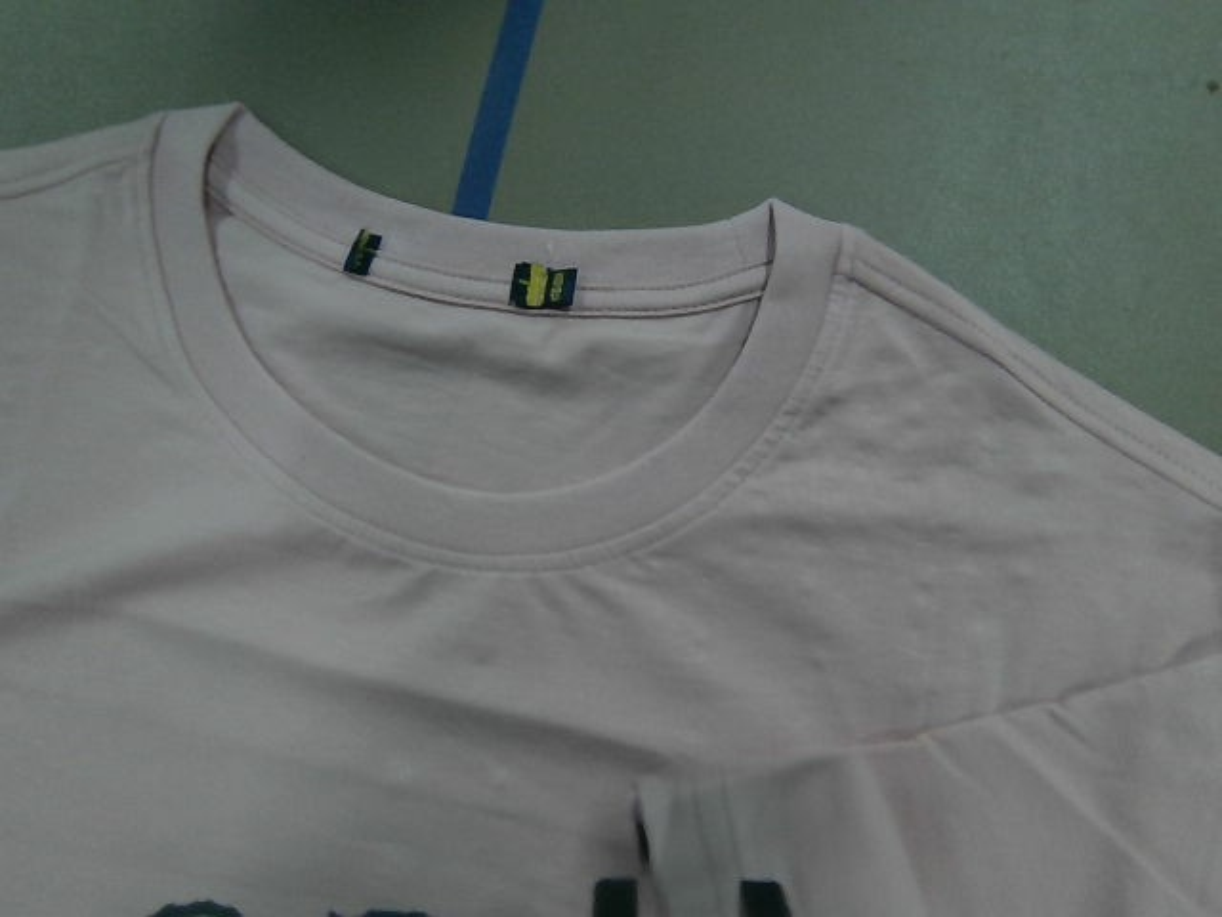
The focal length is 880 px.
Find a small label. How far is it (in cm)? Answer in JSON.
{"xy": [541, 287], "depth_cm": 23.7}
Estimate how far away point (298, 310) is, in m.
0.242
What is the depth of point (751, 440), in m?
0.227
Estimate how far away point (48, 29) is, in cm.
26.3
